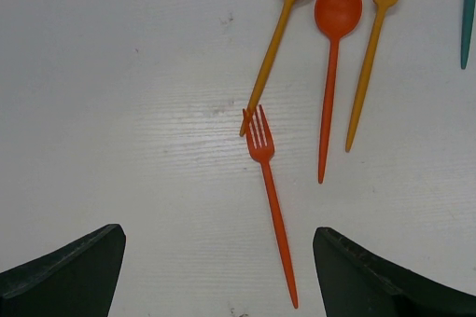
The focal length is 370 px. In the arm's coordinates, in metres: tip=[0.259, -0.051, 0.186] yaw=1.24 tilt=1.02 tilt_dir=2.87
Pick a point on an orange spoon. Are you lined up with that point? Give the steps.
Orange spoon: pixel (338, 9)
Going straight down, the gripper lands at: (245, 239)
Offset right in the image ≈ 0.083 m
Offset up in the image ≈ 0.199 m
Image right, in the arm's axes = (cos(yaw), sin(yaw)) = (cos(1.24), sin(1.24)) = (0.325, 0.946)
Image up, in the arm's axes = (-sin(yaw), cos(yaw)) = (-0.946, 0.325)
Move = offset right * image right + offset up * image up = 0.083 * (0.325, 0.946) + 0.199 * (-0.946, 0.325) = (-0.161, 0.143) m
New position = tip + move = (0.259, -0.051) + (-0.161, 0.143) = (0.098, 0.092) m
Length of the move = sqrt((-0.161)^2 + 0.143^2) = 0.215 m
Lined up (within 0.02 m)? 0.215 >= 0.02, so no
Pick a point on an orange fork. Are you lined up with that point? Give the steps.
Orange fork: pixel (260, 146)
Going straight down, the gripper lands at: (245, 239)
Offset right in the image ≈ 0.014 m
Offset up in the image ≈ 0.081 m
Image right, in the arm's axes = (cos(yaw), sin(yaw)) = (cos(1.24), sin(1.24)) = (0.325, 0.946)
Image up, in the arm's axes = (-sin(yaw), cos(yaw)) = (-0.946, 0.325)
Move = offset right * image right + offset up * image up = 0.014 * (0.325, 0.946) + 0.081 * (-0.946, 0.325) = (-0.072, 0.040) m
New position = tip + move = (0.259, -0.051) + (-0.072, 0.040) = (0.187, -0.011) m
Length of the move = sqrt((-0.072)^2 + 0.040^2) = 0.082 m
Lined up (within 0.02 m)? 0.082 >= 0.02, so no
